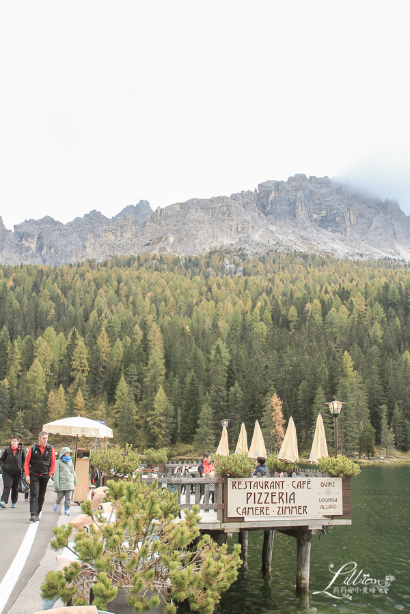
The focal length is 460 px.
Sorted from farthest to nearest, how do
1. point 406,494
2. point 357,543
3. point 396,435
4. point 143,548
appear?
1. point 396,435
2. point 406,494
3. point 357,543
4. point 143,548

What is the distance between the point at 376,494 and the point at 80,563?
3316 centimetres

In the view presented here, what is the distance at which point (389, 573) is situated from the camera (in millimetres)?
15641

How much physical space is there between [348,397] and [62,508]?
67978mm

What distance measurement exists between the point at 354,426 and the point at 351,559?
58252mm

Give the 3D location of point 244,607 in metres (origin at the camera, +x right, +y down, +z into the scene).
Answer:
(1.07, 8.16, 12.44)

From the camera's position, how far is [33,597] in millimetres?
7273

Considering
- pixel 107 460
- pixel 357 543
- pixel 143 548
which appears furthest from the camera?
pixel 357 543

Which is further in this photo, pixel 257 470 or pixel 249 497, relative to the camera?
pixel 257 470

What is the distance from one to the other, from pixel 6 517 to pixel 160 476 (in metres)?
4.44

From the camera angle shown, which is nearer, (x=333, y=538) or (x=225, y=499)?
(x=225, y=499)

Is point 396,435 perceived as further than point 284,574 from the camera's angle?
Yes

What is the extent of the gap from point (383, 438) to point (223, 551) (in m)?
74.0

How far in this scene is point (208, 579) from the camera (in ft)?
22.6

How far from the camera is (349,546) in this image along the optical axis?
19266 mm

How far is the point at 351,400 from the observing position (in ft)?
245

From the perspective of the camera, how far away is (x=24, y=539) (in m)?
10.5

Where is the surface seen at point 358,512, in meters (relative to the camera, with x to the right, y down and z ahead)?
(9.18, 12.28, 27.44)

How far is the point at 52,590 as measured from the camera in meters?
6.02

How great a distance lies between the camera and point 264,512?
38.9ft

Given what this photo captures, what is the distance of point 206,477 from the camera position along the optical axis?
13.1 meters

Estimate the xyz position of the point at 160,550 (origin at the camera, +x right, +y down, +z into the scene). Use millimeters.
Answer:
(-647, 3584, 6730)

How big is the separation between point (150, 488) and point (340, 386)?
242 feet
